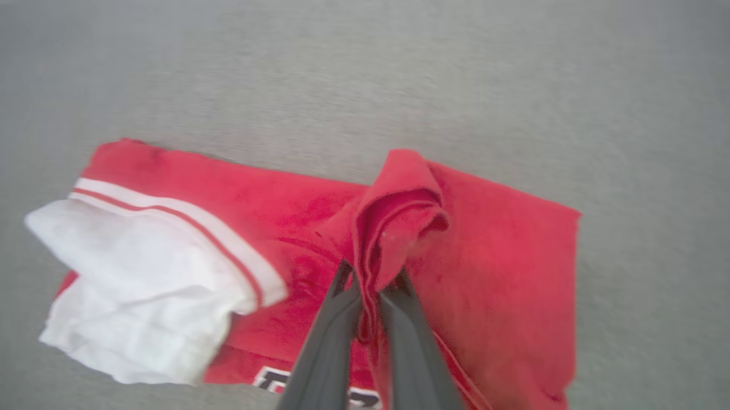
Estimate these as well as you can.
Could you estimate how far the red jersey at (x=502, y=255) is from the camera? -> 0.164 meters.
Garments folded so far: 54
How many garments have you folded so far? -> I have folded 54 garments so far.
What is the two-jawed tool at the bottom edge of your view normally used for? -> Gripping and picking things up.
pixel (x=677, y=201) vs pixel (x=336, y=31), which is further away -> Pixel (x=336, y=31).
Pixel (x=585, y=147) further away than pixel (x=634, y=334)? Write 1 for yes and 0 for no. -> 1
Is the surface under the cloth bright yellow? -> No, it's grey.
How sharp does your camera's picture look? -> The picture is rather soft and hazy, with little fine detail.
